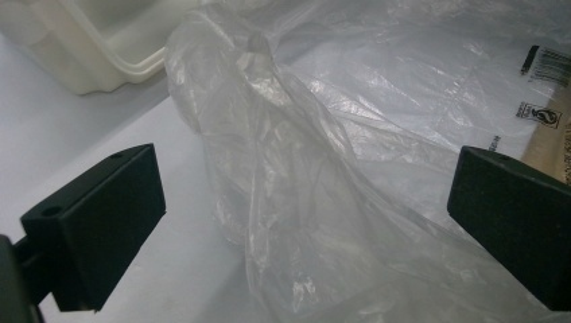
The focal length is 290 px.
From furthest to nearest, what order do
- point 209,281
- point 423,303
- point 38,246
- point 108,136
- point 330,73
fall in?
point 330,73
point 108,136
point 209,281
point 423,303
point 38,246

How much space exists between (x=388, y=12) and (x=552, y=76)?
129mm

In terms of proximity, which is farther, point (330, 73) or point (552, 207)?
point (330, 73)

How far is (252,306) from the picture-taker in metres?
0.12

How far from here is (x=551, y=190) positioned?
0.06 metres

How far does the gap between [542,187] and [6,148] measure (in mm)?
266

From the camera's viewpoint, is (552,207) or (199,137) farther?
(199,137)

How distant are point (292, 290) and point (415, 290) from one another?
0.159 ft

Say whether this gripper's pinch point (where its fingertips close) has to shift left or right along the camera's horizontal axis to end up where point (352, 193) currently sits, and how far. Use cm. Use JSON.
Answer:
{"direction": "right", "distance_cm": 3.0}

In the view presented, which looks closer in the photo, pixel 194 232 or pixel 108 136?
pixel 194 232

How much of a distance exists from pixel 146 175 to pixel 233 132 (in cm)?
9.5

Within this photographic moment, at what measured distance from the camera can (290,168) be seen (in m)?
0.16

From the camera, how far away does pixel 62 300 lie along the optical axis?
62 mm

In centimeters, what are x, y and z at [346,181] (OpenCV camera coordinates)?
(3.3, 1.0, 15.6)

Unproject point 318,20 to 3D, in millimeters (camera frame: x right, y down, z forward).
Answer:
(28, -120, 248)

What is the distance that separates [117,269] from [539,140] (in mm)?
226

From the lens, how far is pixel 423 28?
0.24 meters

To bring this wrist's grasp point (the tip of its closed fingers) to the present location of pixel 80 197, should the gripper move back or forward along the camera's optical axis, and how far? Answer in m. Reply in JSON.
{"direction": "back", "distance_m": 0.046}

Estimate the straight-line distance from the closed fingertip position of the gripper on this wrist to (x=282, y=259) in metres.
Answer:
0.05

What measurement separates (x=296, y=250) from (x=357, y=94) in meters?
0.12

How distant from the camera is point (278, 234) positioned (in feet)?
0.45

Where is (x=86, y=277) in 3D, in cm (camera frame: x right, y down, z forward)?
(-4.2, 2.5, 6.2)

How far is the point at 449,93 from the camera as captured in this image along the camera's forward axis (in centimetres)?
20.0

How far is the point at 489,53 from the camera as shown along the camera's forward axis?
0.22m

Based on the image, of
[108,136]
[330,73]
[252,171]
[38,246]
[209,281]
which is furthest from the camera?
[330,73]

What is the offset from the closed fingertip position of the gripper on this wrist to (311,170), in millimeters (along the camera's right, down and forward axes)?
(10, 9, 52)

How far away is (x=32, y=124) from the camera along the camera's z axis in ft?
0.65
